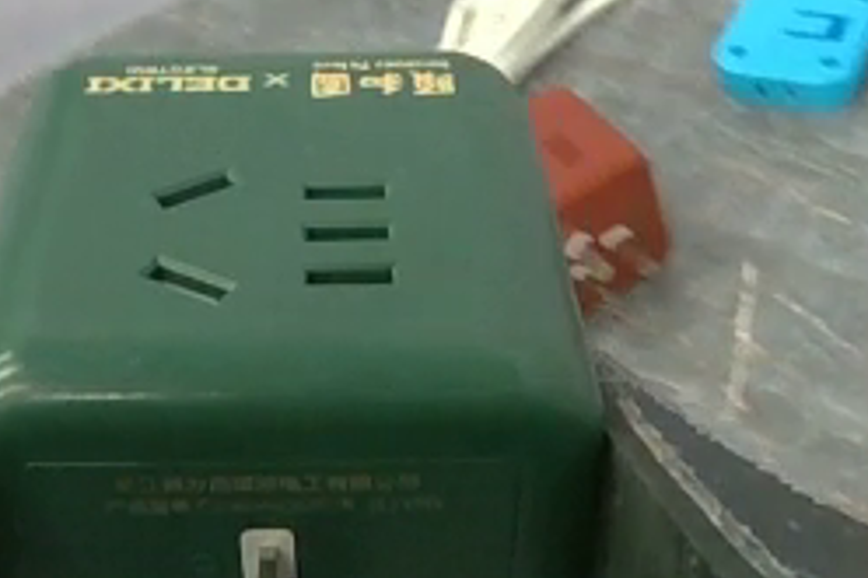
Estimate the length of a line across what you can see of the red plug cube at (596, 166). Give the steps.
Real size ≈ 6.8 cm
Edge pixels: (580, 100), (627, 286)
Size in pixels = √((627 − 580)² + (286 − 100)²) = 192 px
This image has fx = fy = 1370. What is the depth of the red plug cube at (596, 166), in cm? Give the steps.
Distance = focal length × real size ÷ size in pixels = 1370 × 6.8 ÷ 192 = 48.5 cm
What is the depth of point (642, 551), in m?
0.10
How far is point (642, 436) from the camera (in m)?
0.11
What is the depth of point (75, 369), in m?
0.11
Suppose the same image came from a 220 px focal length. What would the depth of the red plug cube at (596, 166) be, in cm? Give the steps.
Distance = focal length × real size ÷ size in pixels = 220 × 6.8 ÷ 192 = 7.8 cm
